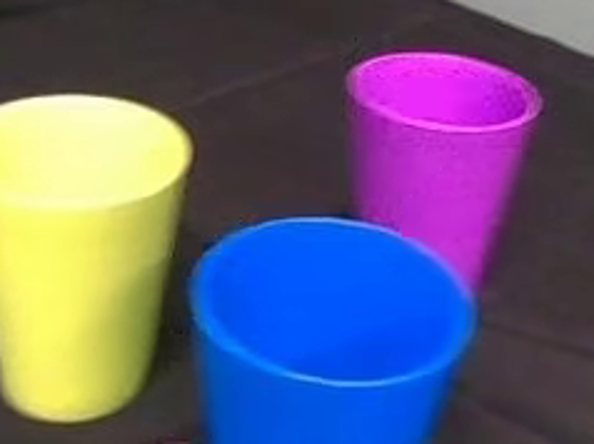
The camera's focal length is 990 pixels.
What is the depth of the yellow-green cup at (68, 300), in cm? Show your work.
Physical size ≈ 9.5 cm
Edge pixels: (68, 96), (68, 420)
Size in pixels = 420 − 96 = 324 px
Distance from the camera = focal length × physical size ÷ size in pixels = 990 × 9.5 ÷ 324 = 29.0 cm
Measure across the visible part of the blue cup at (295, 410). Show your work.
Physical size ≈ 5.2 cm
Edge pixels: (209, 418), (443, 397)
Size in pixels = √((443 − 209)² + (418 − 397)²) = 235 px
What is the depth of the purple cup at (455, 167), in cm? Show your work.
Physical size ≈ 5.8 cm
Edge pixels: (350, 131), (513, 187)
Size in pixels = √((513 − 350)² + (187 − 131)²) = 172 px
Distance from the camera = focal length × physical size ÷ size in pixels = 990 × 5.8 ÷ 172 = 33.4 cm
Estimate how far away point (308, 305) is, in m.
0.257
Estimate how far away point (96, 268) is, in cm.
25.5
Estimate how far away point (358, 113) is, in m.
0.330
